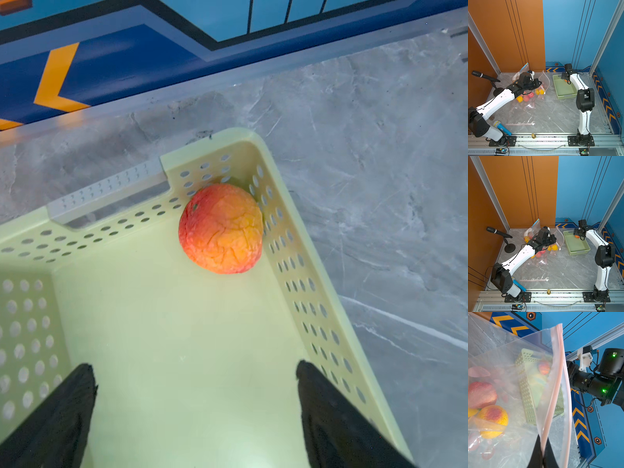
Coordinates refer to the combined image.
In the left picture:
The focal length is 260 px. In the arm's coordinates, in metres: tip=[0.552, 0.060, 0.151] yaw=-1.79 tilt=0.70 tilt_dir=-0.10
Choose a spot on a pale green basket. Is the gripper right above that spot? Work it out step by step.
Pale green basket: pixel (11, 324)
Spot straight below the gripper: (212, 331)
Offset right in the image ~ -0.141 m
Offset up in the image ~ 0.008 m
Image right, in the arm's axes = (cos(yaw), sin(yaw)) = (cos(-1.79), sin(-1.79)) = (-0.217, -0.976)
Image up, in the arm's axes = (-sin(yaw), cos(yaw)) = (0.976, -0.217)
Move = offset right * image right + offset up * image up = -0.141 * (-0.217, -0.976) + 0.008 * (0.976, -0.217) = (0.038, 0.136) m
Target = tip + move = (0.552, 0.060) + (0.038, 0.136) = (0.590, 0.196) m
Length of the move = sqrt(0.038**2 + 0.136**2) = 0.141 m
Lined up (within 0.02 m)? 0.141 >= 0.02, so no
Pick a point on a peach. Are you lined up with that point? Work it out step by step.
Peach: pixel (220, 228)
Spot straight below the gripper: (212, 331)
Offset right in the image ~ 0.008 m
Offset up in the image ~ 0.069 m
Image right, in the arm's axes = (cos(yaw), sin(yaw)) = (cos(-1.79), sin(-1.79)) = (-0.217, -0.976)
Image up, in the arm's axes = (-sin(yaw), cos(yaw)) = (0.976, -0.217)
Move = offset right * image right + offset up * image up = 0.008 * (-0.217, -0.976) + 0.069 * (0.976, -0.217) = (0.066, -0.023) m
Target = tip + move = (0.552, 0.060) + (0.066, -0.023) = (0.618, 0.037) m
Length of the move = sqrt(0.066**2 + (-0.023)**2) = 0.070 m
Lined up (within 0.02 m)? 0.070 >= 0.02, so no
